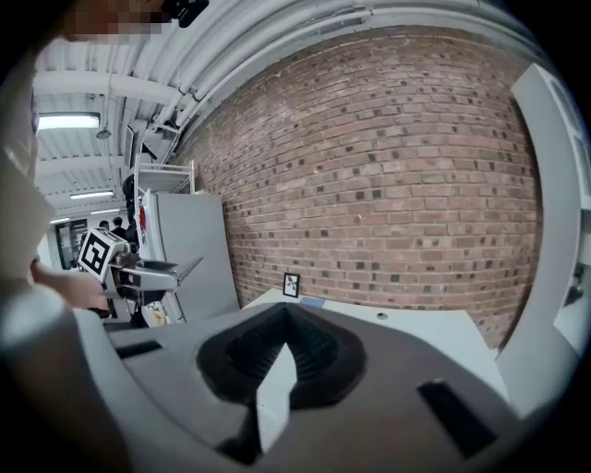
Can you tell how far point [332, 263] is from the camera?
Its depth is about 74.3 cm.

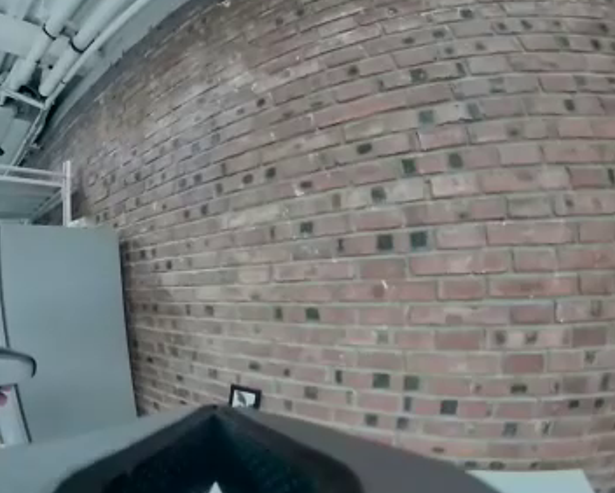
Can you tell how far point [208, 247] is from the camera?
Its depth is about 83.9 cm.

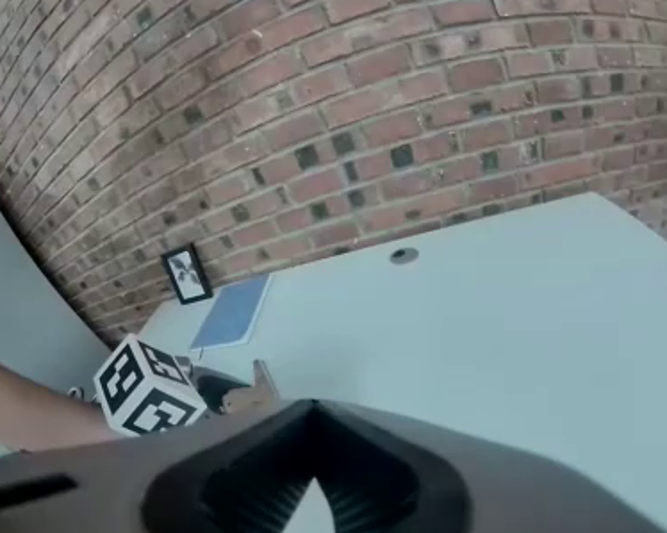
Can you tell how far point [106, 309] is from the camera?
Its depth is about 80.4 cm.

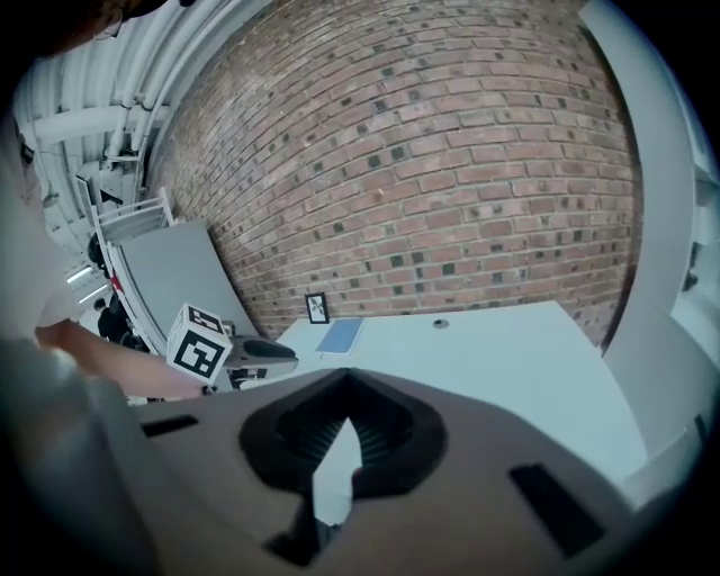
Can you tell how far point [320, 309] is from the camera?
Its depth is about 80.4 cm.

